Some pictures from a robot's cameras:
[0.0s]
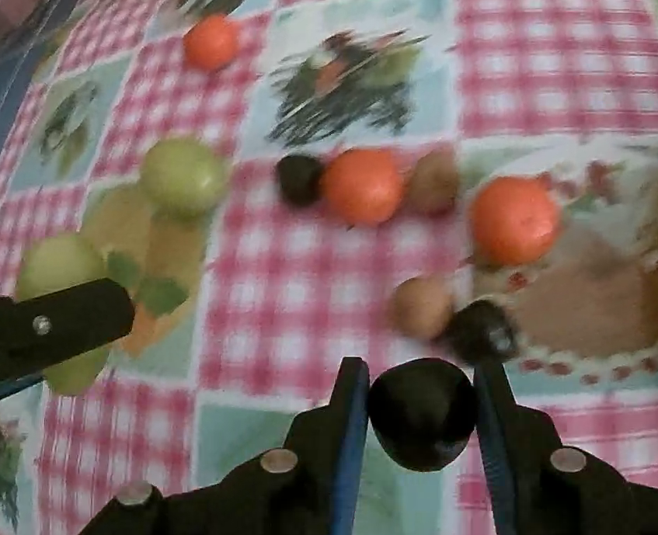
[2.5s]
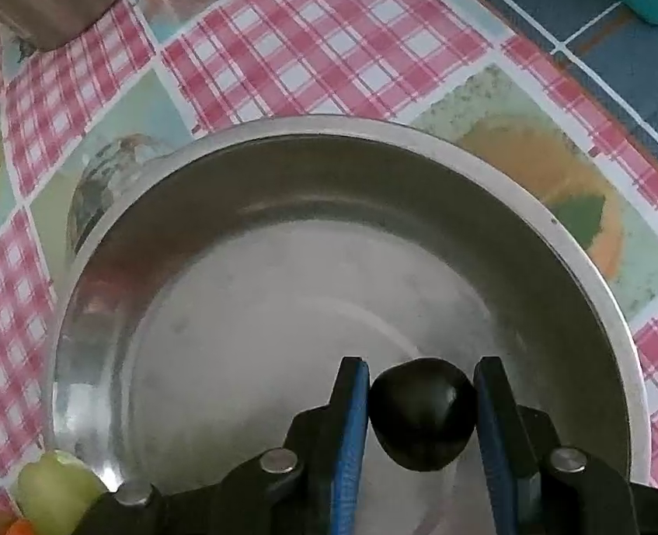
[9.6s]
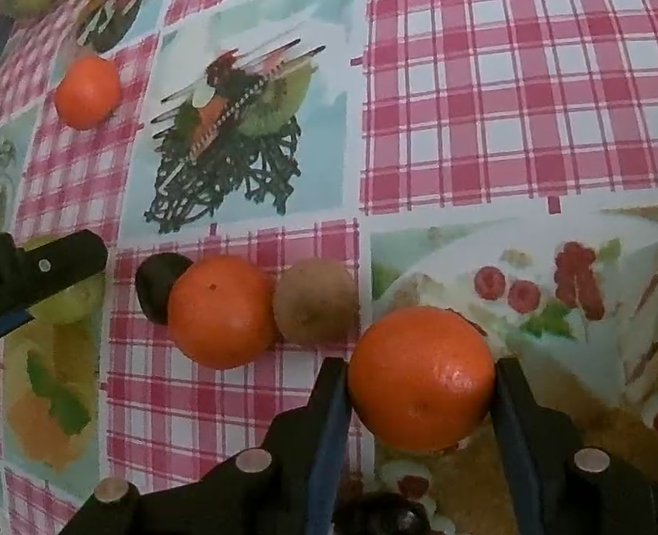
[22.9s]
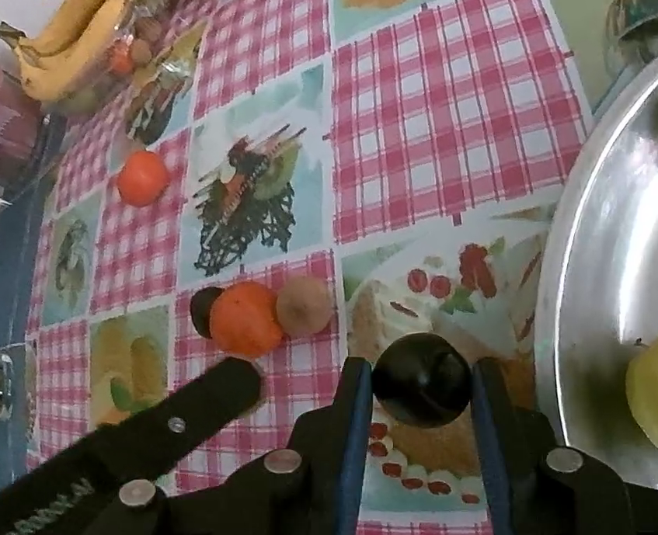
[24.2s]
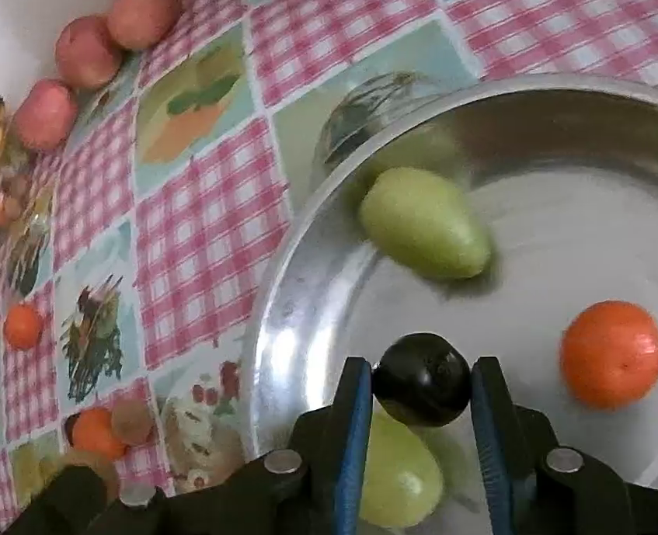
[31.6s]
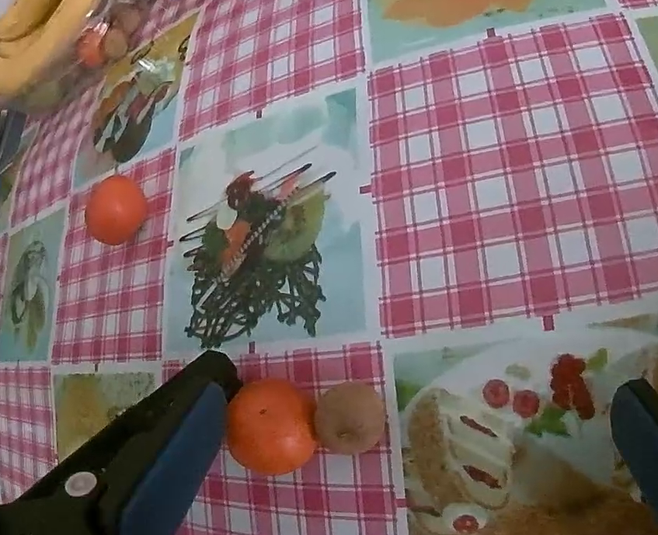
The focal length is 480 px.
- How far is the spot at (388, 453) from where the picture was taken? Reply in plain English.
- The spot at (388, 453) sits about 160 mm away.
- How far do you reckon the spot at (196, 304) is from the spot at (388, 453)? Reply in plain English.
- 115 mm or so.
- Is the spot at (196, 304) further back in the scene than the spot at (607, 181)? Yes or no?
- Yes
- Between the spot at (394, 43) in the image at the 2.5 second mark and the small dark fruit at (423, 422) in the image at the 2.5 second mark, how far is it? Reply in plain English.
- The distance is about 155 mm.
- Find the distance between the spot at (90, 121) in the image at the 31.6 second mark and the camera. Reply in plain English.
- 328 mm or so.
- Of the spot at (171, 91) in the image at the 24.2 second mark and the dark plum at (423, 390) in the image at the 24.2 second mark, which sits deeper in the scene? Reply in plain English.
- The spot at (171, 91) in the image at the 24.2 second mark.
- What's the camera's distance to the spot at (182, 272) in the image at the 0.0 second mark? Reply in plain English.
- The depth is 240 mm.
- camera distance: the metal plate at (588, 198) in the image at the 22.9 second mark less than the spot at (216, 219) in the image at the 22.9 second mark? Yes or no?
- Yes
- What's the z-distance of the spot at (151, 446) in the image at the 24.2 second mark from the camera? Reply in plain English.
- The spot at (151, 446) in the image at the 24.2 second mark sits about 250 mm away.
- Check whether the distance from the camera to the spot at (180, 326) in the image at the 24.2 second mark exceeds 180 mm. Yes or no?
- Yes
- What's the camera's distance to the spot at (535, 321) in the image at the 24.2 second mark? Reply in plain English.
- Approximately 166 mm.
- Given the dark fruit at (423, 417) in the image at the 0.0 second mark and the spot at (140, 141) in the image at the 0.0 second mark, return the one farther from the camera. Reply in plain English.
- The spot at (140, 141) in the image at the 0.0 second mark is further.
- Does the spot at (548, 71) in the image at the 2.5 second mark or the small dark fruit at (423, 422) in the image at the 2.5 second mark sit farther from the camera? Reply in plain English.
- The spot at (548, 71) in the image at the 2.5 second mark is farther.
